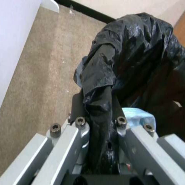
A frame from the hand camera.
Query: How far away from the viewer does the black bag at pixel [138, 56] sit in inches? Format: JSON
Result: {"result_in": 6.3}
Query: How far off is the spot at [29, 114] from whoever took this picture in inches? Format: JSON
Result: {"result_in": 17.7}
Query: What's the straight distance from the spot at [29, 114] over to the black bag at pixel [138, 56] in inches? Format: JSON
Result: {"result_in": 16.6}
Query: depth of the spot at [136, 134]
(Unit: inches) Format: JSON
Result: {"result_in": 3.2}
